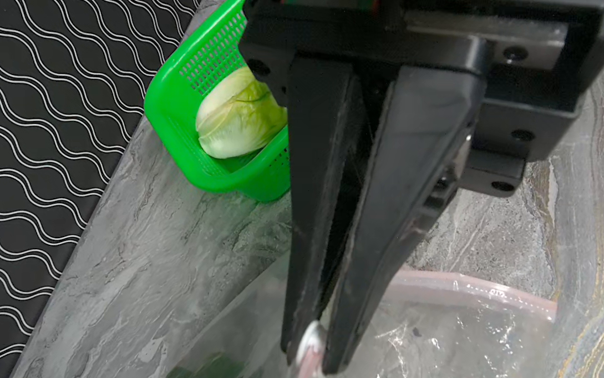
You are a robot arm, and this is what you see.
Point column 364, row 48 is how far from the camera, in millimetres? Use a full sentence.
Point column 364, row 48 sits 103 millimetres from the camera.

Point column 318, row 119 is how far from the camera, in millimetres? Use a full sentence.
Point column 318, row 119 sits 108 millimetres from the camera.

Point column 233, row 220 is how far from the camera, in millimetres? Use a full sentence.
Point column 233, row 220 sits 468 millimetres from the camera.

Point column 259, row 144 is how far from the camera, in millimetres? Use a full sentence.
Point column 259, row 144 sits 443 millimetres from the camera.

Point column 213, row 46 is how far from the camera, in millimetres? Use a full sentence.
Point column 213, row 46 sits 539 millimetres from the camera.

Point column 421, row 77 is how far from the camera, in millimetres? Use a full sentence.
Point column 421, row 77 sits 96 millimetres from the camera.

